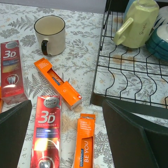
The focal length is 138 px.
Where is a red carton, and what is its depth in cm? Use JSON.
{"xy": [46, 133], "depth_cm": 28.0}
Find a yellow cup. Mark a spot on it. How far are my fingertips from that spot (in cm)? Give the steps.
Where the fingertips would meet: pixel (66, 103), depth ≈ 14.9 cm
Yellow cup: pixel (136, 22), depth ≈ 35.6 cm
Forward = object depth - fingertip depth = 35.6 - 14.9 = 20.7 cm
Right of the fingertips ≈ 18.0 cm
Down from the fingertips ≈ -18.3 cm
Straight-line distance = √(forward² + right² + down²) = √(20.7² + 18.0² + (-18.3)²) = 33.0 cm
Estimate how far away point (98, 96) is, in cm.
29.0
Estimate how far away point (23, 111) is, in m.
0.123
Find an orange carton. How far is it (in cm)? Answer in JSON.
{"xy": [86, 143], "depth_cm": 28.6}
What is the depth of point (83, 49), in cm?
45.5
